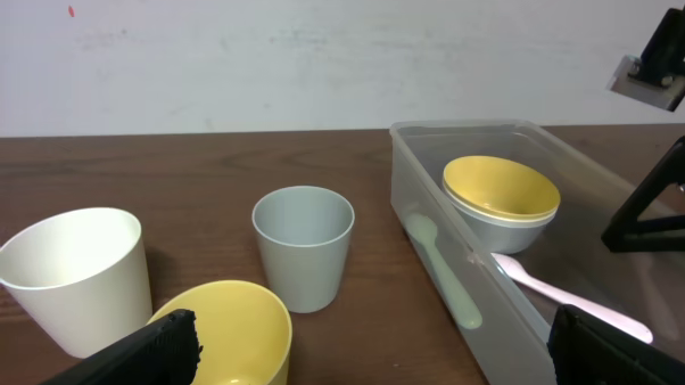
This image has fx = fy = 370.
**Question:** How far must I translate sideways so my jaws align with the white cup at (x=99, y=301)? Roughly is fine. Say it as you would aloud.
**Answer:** Seventeen centimetres left.

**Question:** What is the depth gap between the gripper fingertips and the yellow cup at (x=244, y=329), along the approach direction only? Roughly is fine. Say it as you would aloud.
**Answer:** Ten centimetres.

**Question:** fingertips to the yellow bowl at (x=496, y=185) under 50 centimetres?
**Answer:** Yes.

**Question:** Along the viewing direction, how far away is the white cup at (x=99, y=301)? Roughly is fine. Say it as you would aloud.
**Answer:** Twenty-three centimetres.

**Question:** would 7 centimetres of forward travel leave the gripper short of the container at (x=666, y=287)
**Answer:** Yes.

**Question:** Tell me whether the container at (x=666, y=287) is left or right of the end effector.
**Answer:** Right.

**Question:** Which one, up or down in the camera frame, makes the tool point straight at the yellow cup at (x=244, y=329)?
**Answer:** Down.

